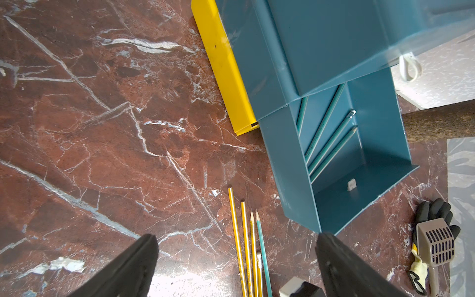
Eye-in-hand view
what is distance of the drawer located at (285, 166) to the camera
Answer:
About 184 mm from the camera.
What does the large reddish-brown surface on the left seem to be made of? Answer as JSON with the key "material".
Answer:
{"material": "marble"}
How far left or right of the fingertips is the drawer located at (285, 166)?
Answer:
Just about 54 mm right.
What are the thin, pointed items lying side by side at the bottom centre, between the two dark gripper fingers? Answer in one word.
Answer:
Pencils
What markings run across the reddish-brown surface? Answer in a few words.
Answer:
Pale, irregular veins
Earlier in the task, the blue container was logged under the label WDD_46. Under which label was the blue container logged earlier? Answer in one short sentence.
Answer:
The blue container was logged under the label WDD_46.
